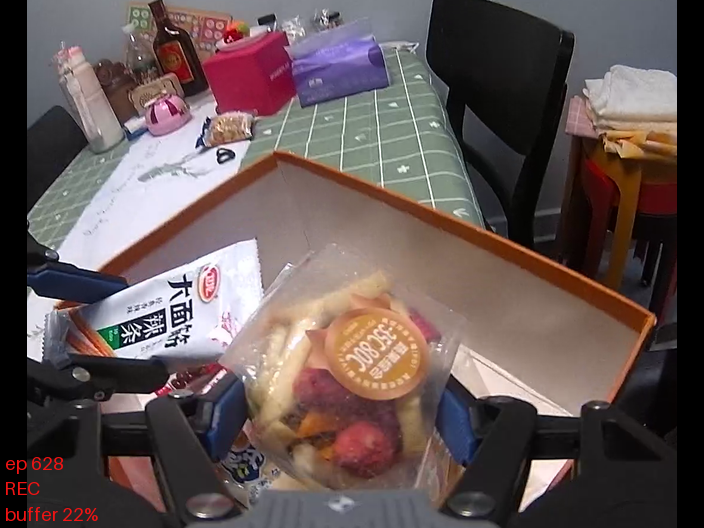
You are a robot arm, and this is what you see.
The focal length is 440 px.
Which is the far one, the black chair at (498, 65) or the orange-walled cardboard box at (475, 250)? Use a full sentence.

From the camera's viewpoint, the farther of the black chair at (498, 65) and the orange-walled cardboard box at (475, 250) is the black chair.

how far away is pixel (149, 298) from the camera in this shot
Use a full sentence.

From the lens, pixel (149, 298) is about 7.8 in away.

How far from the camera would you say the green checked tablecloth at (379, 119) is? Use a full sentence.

The green checked tablecloth at (379, 119) appears at a camera distance of 23.2 in.

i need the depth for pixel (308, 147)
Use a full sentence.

The depth at pixel (308, 147) is 22.8 in.

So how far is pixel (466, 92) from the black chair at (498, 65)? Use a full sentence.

The distance of pixel (466, 92) from the black chair at (498, 65) is about 4.7 in.

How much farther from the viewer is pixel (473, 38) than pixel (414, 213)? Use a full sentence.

Subtracting the depth of pixel (414, 213) from that of pixel (473, 38) gives 13.7 in.

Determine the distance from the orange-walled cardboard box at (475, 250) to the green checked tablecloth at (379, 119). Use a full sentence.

The actual distance between the orange-walled cardboard box at (475, 250) and the green checked tablecloth at (379, 119) is close to 16.1 in.

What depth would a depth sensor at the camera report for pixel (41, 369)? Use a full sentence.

The estimated depth of pixel (41, 369) from the camera is 5.0 in.

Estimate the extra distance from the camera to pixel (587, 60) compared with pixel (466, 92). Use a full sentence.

The additional distance from the camera to pixel (587, 60), beyond pixel (466, 92), is 8.6 in.

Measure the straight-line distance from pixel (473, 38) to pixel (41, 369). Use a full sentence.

Pixel (473, 38) and pixel (41, 369) sit about 26.4 in from each other.

